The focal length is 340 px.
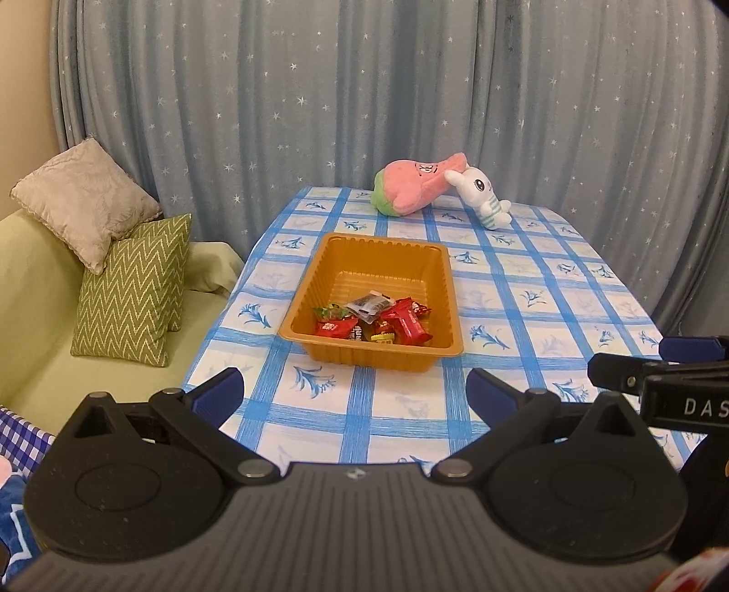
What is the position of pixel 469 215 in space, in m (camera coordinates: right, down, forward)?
(0.298, -0.189, 0.841)

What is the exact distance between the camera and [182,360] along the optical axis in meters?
0.844

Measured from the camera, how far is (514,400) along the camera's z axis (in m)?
0.096

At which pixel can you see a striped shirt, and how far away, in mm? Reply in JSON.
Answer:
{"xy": [490, 215], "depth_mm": 739}

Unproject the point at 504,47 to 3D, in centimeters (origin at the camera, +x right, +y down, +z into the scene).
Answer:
(42.9, -69.0, 72.4)

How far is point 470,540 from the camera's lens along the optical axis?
0.040 meters

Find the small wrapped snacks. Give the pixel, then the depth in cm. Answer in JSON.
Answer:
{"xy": [378, 321], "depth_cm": 47.1}

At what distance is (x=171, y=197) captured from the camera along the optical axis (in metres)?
1.086

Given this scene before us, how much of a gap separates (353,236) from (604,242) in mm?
1122

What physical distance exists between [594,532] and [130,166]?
1.401 metres

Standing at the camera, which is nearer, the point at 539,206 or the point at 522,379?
the point at 522,379

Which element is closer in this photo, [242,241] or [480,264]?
[480,264]

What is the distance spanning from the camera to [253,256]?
64.0cm

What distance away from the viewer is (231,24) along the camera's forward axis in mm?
728

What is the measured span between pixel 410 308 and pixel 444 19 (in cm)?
78.8

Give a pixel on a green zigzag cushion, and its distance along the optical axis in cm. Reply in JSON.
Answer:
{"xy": [132, 292], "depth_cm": 79.6}

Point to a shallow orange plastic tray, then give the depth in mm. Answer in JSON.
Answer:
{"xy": [319, 273], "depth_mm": 511}

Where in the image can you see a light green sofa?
[37, 292]

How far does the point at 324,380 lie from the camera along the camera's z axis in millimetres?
407

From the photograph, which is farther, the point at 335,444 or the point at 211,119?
the point at 211,119

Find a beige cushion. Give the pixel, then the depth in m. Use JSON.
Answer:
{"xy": [82, 201], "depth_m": 0.768}

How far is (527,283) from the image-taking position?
59.4 cm

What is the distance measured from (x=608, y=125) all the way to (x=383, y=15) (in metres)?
0.771
